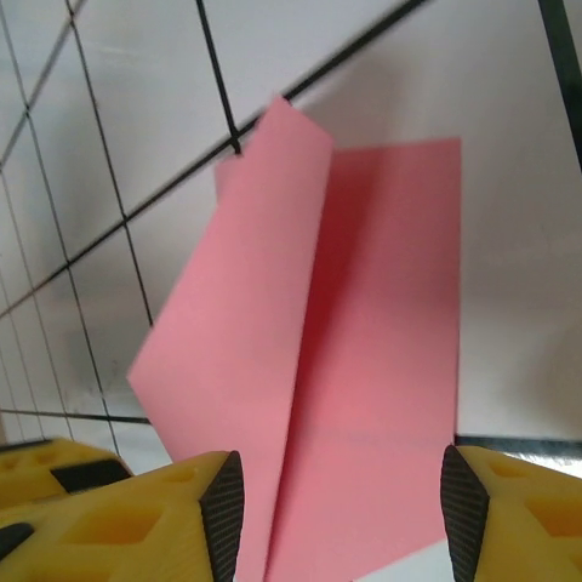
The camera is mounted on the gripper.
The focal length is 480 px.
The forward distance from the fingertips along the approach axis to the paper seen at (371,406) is 1.6 inches.
